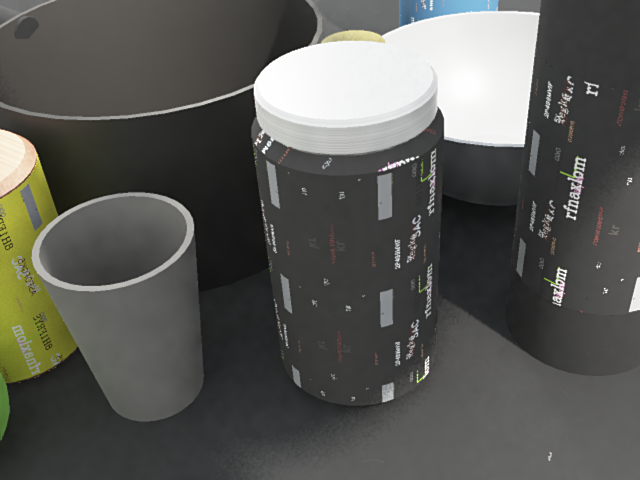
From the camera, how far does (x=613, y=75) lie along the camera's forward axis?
27.7 cm

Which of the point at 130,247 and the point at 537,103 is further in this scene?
the point at 130,247

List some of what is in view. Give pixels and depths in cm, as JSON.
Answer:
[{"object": "jar", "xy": [352, 215], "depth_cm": 28.8}]

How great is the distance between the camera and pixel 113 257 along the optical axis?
14.32 inches

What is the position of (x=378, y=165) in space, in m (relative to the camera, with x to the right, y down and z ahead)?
(0.021, -0.027, 0.278)

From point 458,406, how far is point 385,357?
0.05 m

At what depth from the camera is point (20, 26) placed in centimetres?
47.4

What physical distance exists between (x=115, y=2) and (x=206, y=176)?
19.7cm

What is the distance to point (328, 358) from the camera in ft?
1.11

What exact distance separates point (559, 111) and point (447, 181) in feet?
0.45

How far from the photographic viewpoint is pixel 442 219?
1.552 feet

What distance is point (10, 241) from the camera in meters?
0.34

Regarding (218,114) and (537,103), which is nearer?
(537,103)

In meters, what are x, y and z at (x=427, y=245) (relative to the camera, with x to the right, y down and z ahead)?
(0.044, 0.002, 0.316)

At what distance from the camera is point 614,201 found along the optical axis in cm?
30.6

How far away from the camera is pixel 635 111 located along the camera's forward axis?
0.28 metres

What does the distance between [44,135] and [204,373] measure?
5.54 inches

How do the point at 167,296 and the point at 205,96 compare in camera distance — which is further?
the point at 205,96
